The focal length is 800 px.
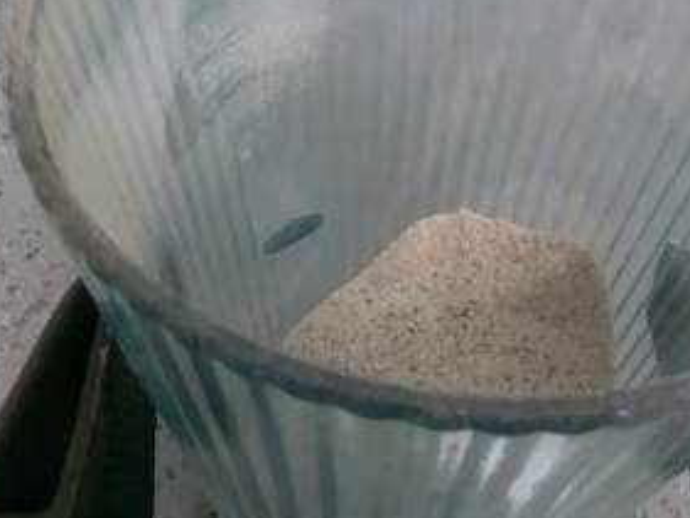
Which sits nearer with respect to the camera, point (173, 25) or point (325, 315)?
point (173, 25)

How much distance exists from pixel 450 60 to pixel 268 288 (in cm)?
5.5

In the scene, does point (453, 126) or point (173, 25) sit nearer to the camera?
point (173, 25)

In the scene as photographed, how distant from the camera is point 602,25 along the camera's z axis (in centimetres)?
12.4

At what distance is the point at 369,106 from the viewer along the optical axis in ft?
0.474

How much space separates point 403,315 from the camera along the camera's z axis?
0.168 metres

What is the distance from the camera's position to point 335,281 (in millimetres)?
171

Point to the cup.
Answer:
[408, 479]

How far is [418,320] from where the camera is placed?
167 millimetres

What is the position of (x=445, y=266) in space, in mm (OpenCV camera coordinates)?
(21, 2, 168)

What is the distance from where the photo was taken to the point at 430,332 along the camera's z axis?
16.5cm

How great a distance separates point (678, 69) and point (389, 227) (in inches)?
2.66

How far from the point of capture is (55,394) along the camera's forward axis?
0.296 ft

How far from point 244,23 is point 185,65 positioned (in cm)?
1.3

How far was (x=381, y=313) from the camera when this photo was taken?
16.9cm

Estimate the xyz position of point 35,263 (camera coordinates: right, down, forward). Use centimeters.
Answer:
(-7.4, 0.1, 18.8)

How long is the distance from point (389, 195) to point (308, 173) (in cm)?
2.1

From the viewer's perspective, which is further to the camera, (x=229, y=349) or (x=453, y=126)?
(x=453, y=126)
